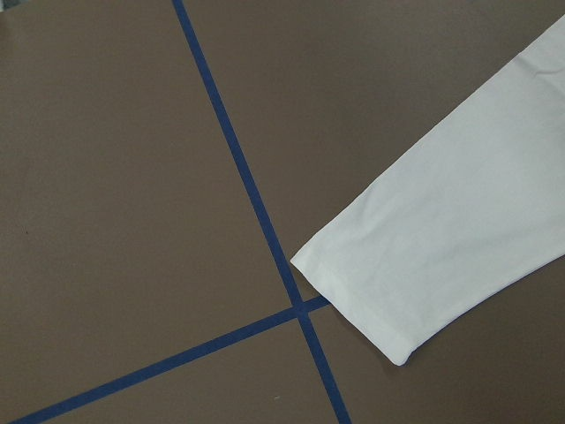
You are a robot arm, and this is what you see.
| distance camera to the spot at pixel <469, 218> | 366 mm |
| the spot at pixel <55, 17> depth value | 423 mm |
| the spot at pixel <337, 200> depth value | 378 mm |
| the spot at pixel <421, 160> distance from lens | 379 mm |
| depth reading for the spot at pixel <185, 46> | 411 mm |
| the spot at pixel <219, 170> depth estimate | 386 mm |
